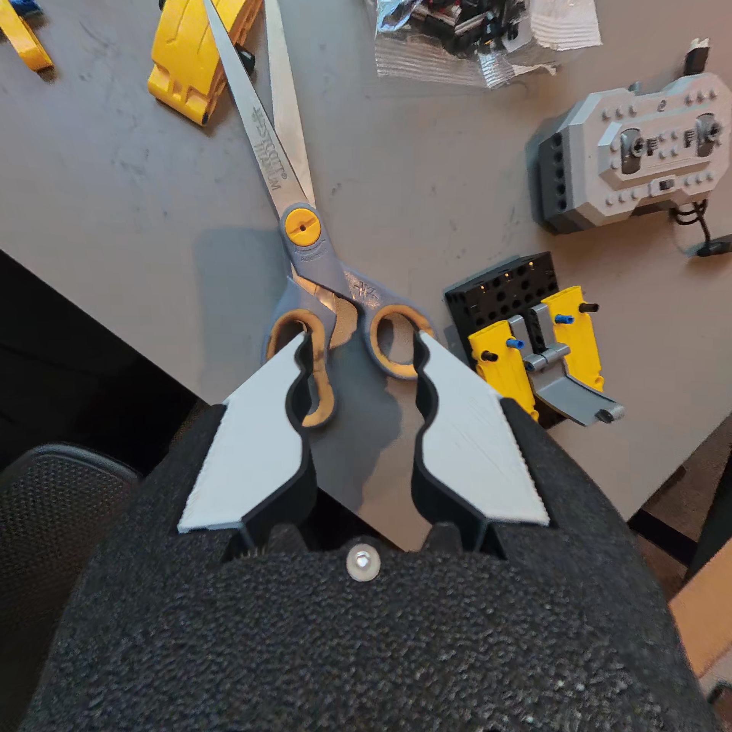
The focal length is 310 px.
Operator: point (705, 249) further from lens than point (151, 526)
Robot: Yes.
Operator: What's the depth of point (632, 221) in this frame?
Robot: 0.207 meters.
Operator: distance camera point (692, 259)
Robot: 0.223 meters.
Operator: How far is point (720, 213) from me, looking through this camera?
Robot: 0.221 meters.
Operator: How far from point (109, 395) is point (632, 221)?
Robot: 0.402 meters.
